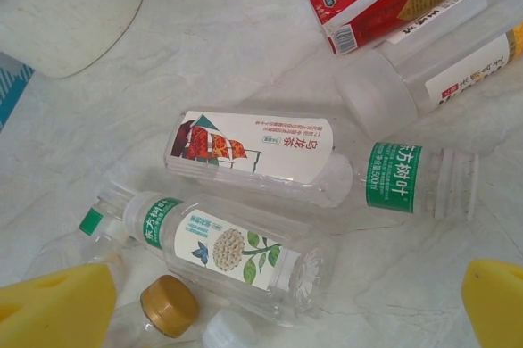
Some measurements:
1. vertically in the picture, does the gold cap at (170, 304) go down or up to reach the white flower label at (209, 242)? Return JSON.
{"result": "up"}
2. Relative to the white-labelled bottle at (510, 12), is the gold cap at (170, 304) on the left or the right in the image? Return JSON.
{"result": "left"}
3. Please state how far the white-labelled bottle at (510, 12) has to travel left/right, up/down and forward/back, in directions relative to the camera, to get to the white cap at (228, 337). Give it in centimeters. Count left and up and forward as positive. Return JSON.
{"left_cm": 16.8, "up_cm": -19.2, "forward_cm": -0.6}
4. Which way do you shift the gripper sideways to widen the gap between it and the white flower label? Return JSON.
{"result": "right"}
